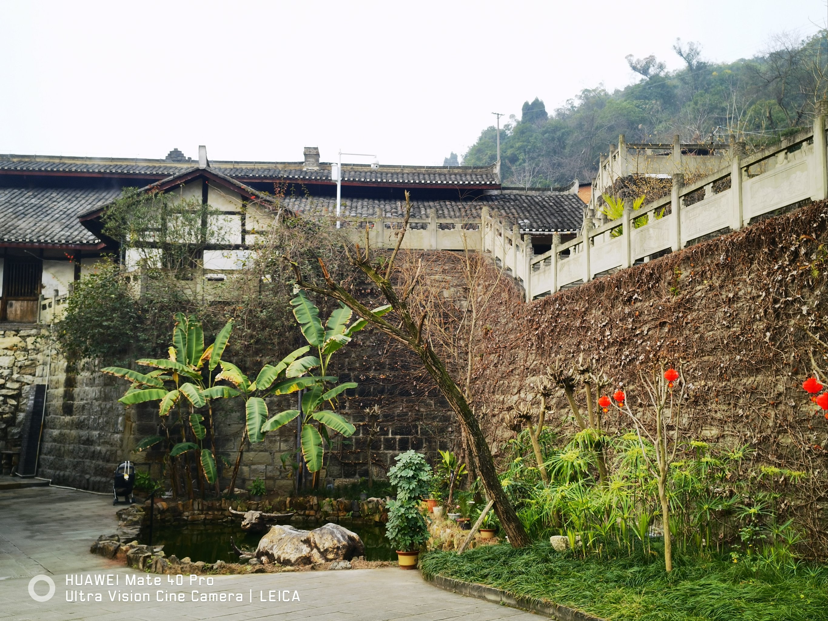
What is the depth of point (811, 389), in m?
4.820
